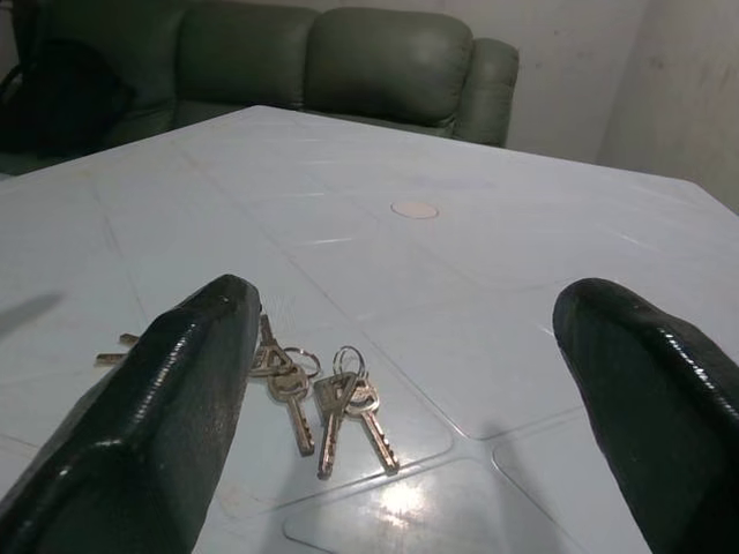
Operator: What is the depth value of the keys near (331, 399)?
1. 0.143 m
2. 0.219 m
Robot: 2
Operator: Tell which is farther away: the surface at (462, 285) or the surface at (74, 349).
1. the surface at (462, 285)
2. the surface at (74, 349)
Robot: 1
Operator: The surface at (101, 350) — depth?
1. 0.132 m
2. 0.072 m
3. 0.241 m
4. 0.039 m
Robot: 3
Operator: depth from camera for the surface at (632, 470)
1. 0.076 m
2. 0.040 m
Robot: 1
